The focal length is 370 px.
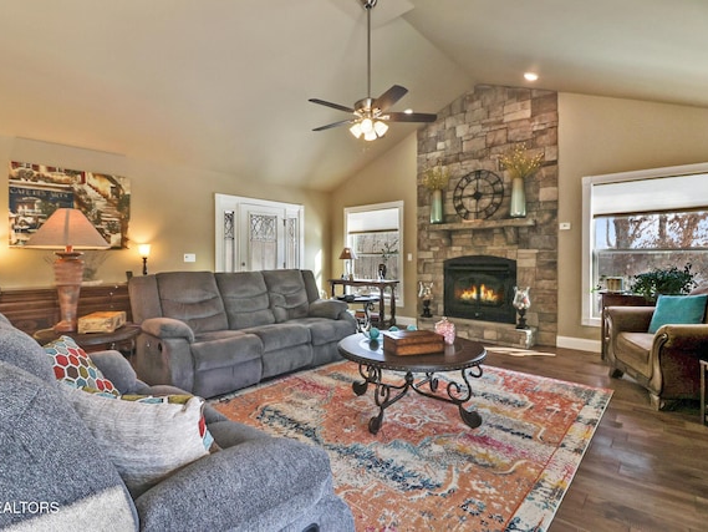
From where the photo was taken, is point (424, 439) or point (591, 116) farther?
point (591, 116)

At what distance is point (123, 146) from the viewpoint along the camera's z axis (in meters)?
4.61

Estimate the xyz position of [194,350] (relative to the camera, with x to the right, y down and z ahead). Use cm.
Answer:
(-131, 69, 302)

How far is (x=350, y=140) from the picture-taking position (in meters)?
6.19

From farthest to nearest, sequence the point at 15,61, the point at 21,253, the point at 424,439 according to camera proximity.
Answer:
the point at 21,253
the point at 15,61
the point at 424,439

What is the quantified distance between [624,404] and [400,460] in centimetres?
212

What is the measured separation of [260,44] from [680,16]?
3450 millimetres

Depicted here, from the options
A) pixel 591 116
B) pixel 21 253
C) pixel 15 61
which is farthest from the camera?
pixel 591 116

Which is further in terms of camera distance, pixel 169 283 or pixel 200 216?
pixel 200 216

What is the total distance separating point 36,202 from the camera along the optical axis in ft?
13.4

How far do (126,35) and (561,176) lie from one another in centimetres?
519

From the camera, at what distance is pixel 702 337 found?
2768 millimetres

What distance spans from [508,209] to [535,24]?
2614 millimetres

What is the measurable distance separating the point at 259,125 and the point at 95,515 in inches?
200

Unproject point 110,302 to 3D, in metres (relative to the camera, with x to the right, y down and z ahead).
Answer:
(-2.86, 0.42, 4.28)

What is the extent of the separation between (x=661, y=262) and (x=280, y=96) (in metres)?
4.99

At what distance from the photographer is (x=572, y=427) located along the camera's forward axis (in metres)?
2.61

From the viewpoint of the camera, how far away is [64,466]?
64cm

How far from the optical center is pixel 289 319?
4356 mm

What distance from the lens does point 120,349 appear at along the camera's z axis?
421 cm

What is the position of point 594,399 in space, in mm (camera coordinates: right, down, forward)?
(1999, 1111, 3157)

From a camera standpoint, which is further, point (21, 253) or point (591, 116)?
point (591, 116)

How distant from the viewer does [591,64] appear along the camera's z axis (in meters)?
3.78
